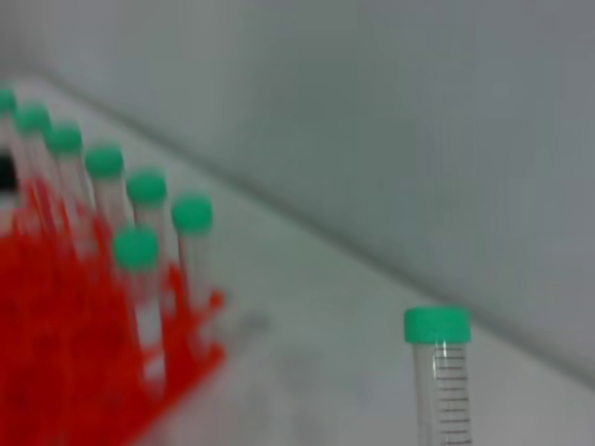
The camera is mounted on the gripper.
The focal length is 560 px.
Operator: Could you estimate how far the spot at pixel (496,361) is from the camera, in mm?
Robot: The camera is 385 millimeters from the spot at pixel (496,361).
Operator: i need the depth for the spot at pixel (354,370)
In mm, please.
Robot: I'd say 367 millimeters.
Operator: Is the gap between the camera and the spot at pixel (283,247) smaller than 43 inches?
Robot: yes
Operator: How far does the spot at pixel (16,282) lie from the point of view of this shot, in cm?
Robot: Somewhere near 36.7 centimeters.
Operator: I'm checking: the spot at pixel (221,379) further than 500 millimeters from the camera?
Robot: no
